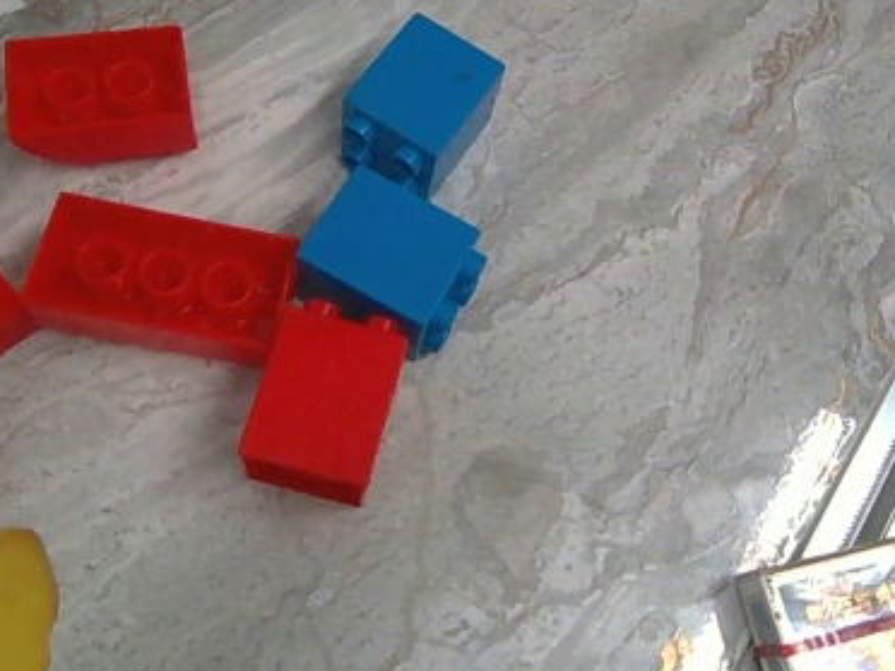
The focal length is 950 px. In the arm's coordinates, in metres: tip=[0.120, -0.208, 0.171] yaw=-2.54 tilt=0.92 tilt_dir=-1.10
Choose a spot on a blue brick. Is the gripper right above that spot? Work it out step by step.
Blue brick: at (386, 253)
Where the gripper would land: (408, 651)
Offset right in the picture ≈ -0.014 m
Offset up in the picture ≈ 0.093 m
Picture right, in the arm's axes = (cos(yaw), sin(yaw)) = (cos(-2.54), sin(-2.54)) = (-0.824, -0.566)
Picture up, in the arm's axes = (-sin(yaw), cos(yaw)) = (0.566, -0.824)
Move = offset right · picture right + offset up · picture up = -0.014 · (-0.824, -0.566) + 0.093 · (0.566, -0.824) = (0.064, -0.069) m
New position = tip + move = (0.120, -0.208) + (0.064, -0.069) = (0.184, -0.277) m
Distance to move = √(0.064² + (-0.069)²) = 0.094 m
Lined up (within 0.02 m)? 0.094 ≥ 0.02, so no
